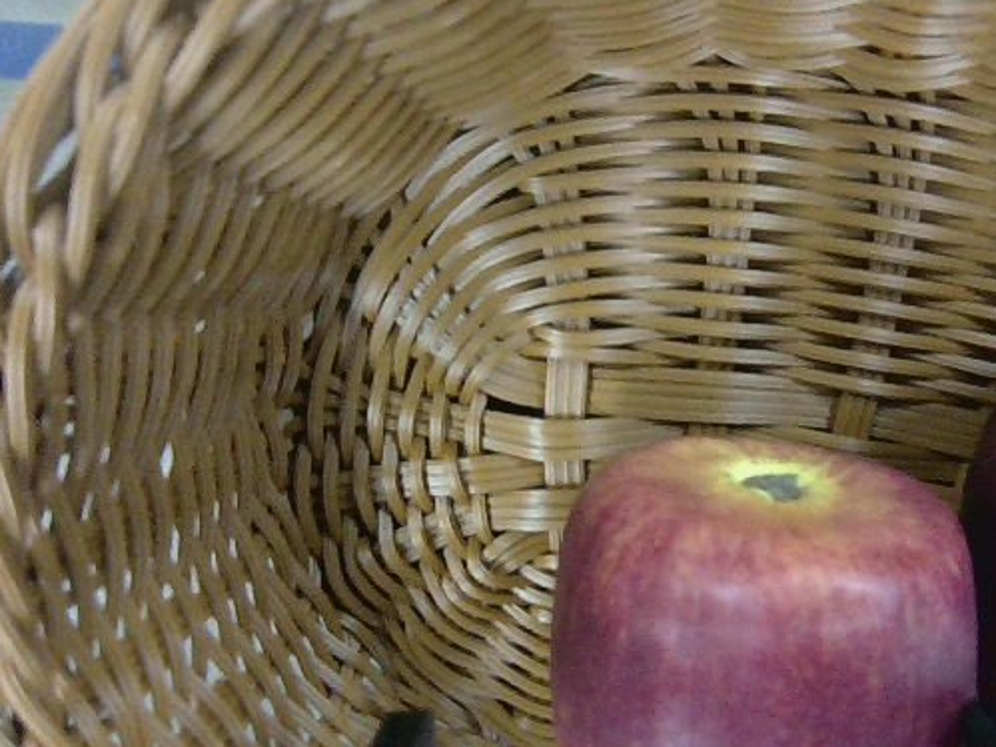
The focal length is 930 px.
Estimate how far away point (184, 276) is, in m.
0.140
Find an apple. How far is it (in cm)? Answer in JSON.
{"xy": [767, 618], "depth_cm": 13.1}
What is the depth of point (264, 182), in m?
0.143
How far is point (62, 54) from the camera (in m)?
0.111
